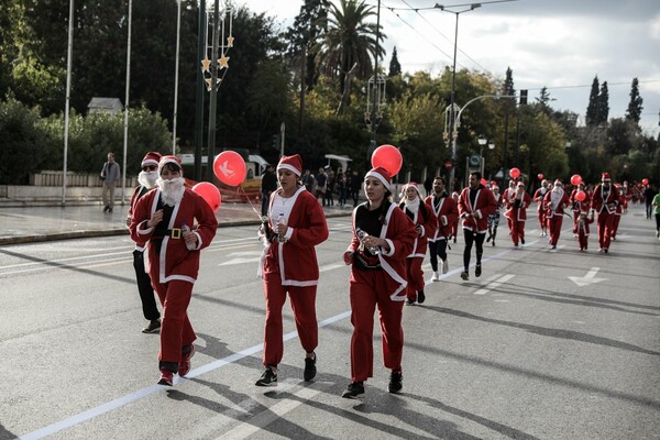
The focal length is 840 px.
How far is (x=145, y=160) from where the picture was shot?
7.38 metres

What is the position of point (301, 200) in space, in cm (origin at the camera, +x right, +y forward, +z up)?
(-22, 645, 15)

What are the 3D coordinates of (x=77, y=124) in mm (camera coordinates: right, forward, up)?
(-9142, 30359, 3446)

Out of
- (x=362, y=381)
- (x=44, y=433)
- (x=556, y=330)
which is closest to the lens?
(x=44, y=433)

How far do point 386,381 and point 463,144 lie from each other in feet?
215

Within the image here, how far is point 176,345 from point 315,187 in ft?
99.8

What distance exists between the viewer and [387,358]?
6.20 metres

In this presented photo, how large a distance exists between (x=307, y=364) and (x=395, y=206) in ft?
4.59

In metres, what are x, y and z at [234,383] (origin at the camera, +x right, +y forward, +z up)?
(-0.71, 6.27, -1.22)

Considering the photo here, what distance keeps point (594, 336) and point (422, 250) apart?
105 inches

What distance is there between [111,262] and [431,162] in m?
50.4

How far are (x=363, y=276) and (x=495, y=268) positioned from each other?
10.1 m

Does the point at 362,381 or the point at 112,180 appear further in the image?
the point at 112,180

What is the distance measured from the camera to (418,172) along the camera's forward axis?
6750 centimetres

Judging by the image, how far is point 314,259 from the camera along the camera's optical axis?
21.3ft

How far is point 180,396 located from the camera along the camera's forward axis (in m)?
5.83

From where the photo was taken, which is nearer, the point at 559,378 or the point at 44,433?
the point at 44,433

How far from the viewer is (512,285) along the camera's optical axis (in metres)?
13.3

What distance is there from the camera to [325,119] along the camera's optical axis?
5894cm

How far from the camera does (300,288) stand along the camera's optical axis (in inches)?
251

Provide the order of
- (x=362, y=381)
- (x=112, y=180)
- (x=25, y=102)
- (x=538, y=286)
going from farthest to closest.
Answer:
(x=25, y=102), (x=112, y=180), (x=538, y=286), (x=362, y=381)

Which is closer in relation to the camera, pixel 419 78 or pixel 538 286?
pixel 538 286

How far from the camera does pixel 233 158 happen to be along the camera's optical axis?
275 inches
